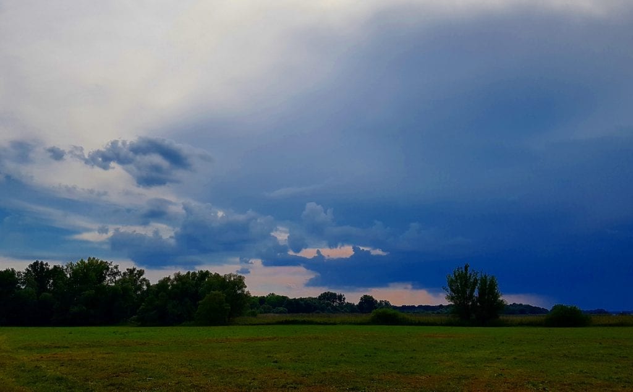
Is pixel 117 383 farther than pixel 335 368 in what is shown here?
No

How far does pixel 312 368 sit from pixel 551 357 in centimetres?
1840

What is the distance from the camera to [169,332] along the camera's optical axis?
64312 millimetres

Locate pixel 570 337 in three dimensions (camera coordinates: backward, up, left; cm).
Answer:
(-5159, -1644, -2954)

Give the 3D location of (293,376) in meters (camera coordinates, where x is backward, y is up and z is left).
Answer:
(-24.52, -9.97, 1.28)

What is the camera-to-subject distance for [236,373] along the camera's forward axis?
25.4m

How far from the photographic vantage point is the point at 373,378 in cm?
2414

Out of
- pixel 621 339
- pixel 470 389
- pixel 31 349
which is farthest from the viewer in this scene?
pixel 621 339

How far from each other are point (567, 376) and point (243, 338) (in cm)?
3517

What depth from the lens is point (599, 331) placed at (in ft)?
209

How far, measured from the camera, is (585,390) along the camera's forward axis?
21.2 m

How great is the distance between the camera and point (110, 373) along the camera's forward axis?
25422 millimetres

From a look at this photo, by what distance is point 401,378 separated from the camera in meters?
24.1

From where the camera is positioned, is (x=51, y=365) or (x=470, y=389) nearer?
(x=470, y=389)

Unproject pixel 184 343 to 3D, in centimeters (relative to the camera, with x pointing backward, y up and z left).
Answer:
(-4394, -1461, 1308)

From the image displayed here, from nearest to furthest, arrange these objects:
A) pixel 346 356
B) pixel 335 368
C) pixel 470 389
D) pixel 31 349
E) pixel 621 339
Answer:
pixel 470 389
pixel 335 368
pixel 346 356
pixel 31 349
pixel 621 339

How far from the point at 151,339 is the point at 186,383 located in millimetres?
30301

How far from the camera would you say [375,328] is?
74500mm

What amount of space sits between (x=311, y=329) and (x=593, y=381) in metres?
52.5

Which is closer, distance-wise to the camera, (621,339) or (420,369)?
(420,369)

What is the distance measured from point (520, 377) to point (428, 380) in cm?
553

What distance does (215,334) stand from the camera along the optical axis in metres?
58.8

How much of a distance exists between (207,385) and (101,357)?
15207 millimetres
